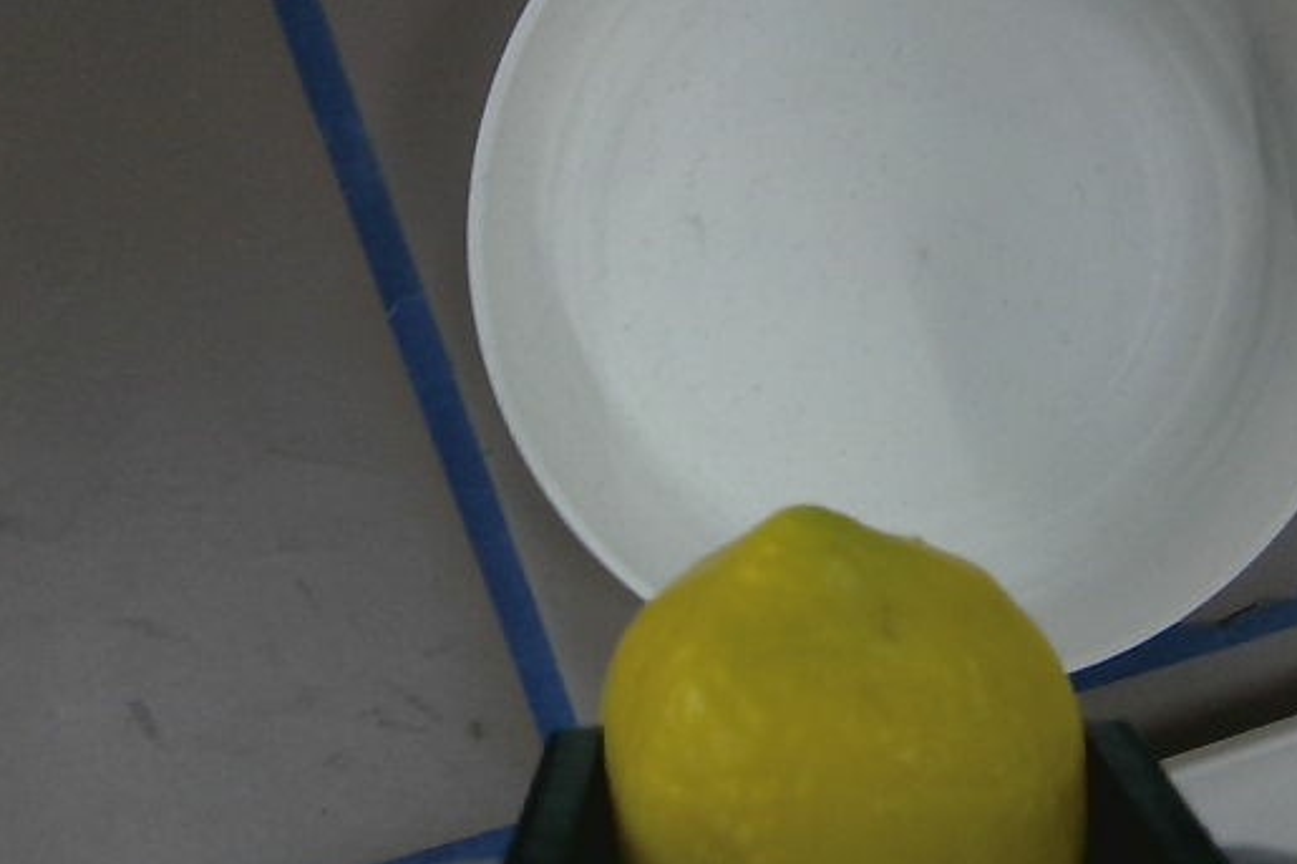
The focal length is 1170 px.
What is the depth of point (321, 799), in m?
0.29
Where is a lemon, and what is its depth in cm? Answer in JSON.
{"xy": [849, 774], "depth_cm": 12.7}
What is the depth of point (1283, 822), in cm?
30.1
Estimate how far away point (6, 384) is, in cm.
26.8
